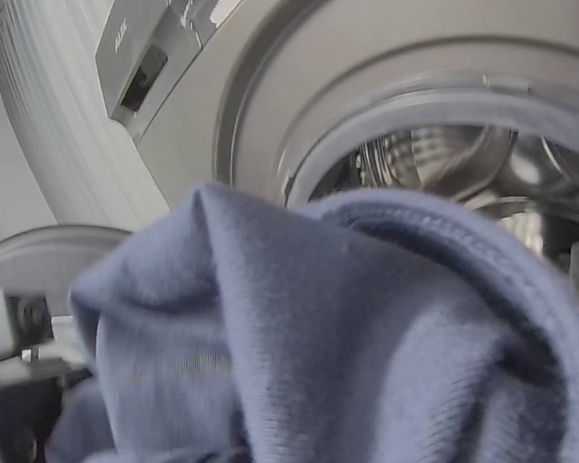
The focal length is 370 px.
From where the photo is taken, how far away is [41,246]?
323mm

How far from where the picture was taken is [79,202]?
262.8cm

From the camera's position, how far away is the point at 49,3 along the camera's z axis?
163.5cm

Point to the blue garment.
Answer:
(360,370)

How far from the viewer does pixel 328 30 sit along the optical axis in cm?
18.2

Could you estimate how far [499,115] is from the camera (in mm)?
140

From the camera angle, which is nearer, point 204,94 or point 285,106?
point 285,106

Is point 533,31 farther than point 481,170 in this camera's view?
No

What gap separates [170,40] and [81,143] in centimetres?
212.3

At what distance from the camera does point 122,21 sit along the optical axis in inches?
11.84

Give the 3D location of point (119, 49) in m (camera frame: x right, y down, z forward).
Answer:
(-0.169, -0.168, 0.321)

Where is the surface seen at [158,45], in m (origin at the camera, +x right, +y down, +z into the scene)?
(-0.109, -0.145, 0.271)

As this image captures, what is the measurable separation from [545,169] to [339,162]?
31.7cm

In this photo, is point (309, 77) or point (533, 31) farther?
point (309, 77)

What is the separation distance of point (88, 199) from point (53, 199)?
134.6cm

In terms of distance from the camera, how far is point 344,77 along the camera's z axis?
194mm

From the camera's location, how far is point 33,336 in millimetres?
163

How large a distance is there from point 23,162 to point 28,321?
4.32 meters
